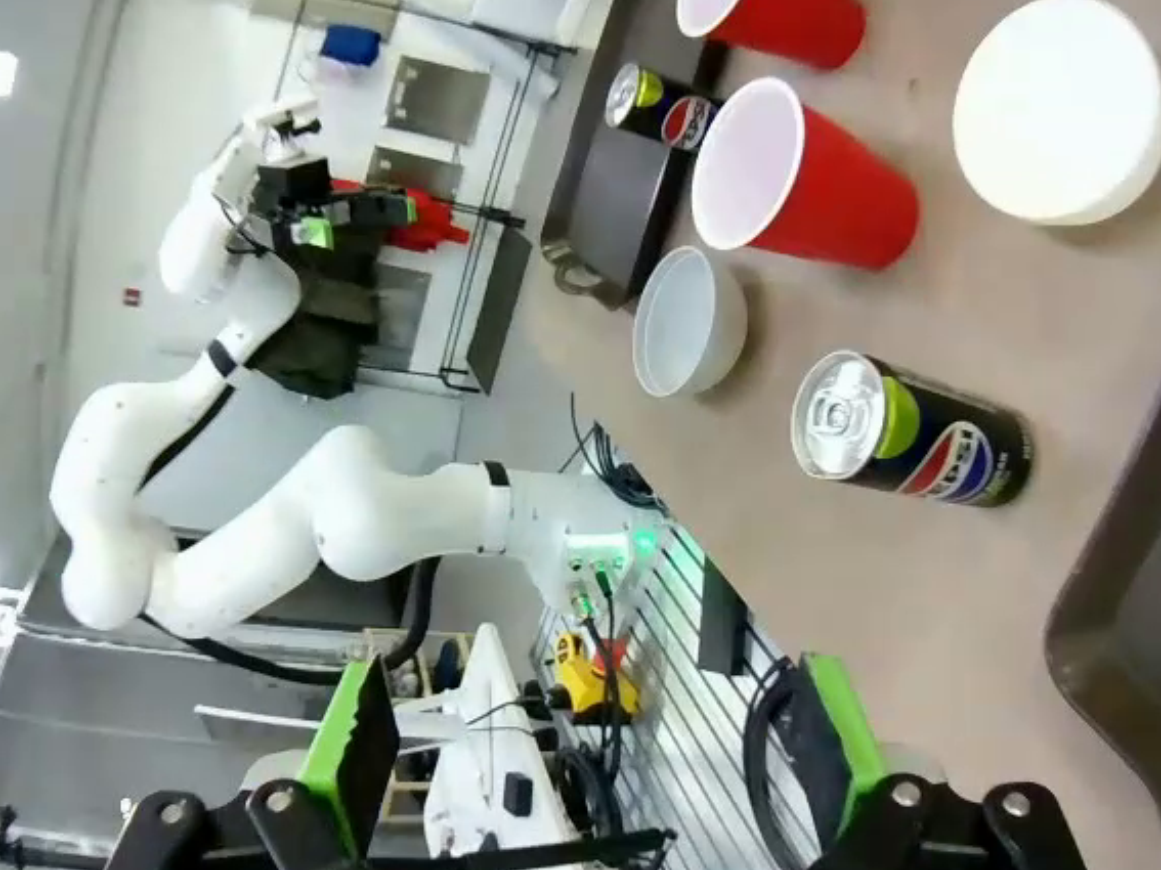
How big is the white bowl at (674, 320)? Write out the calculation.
Actual size ≈ 11.0 cm
Edge pixels: (690, 248), (690, 394)
Apparent size = 394 - 248 = 146 px
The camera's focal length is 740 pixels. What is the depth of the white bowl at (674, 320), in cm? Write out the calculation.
Distance = focal length · actual size / apparent size = 740 · 11.0 / 146 = 55.8 cm
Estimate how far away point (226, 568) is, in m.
0.78
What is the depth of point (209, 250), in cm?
68.9
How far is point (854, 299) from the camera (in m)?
0.43
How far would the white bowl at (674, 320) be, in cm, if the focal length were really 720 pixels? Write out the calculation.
Distance = focal length · actual size / apparent size = 720 · 11.0 / 146 = 54.2 cm
